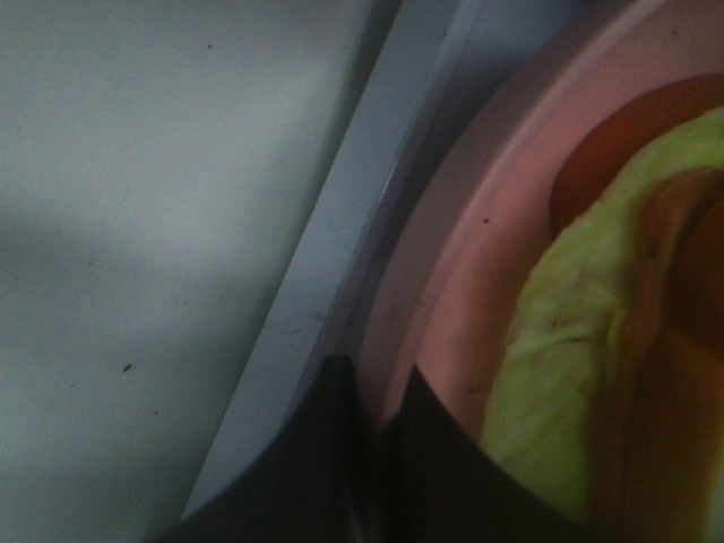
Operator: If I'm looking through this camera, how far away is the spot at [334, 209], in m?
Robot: Roughly 0.181 metres from the viewpoint.
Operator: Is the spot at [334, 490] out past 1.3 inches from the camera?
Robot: Yes
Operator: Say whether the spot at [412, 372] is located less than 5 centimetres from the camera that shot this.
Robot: No
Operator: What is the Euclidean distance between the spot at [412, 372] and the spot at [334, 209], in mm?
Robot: Approximately 87 millimetres.
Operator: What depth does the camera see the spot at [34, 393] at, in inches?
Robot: Looks like 6.6 inches.
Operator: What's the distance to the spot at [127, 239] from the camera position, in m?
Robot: 0.174 metres from the camera.
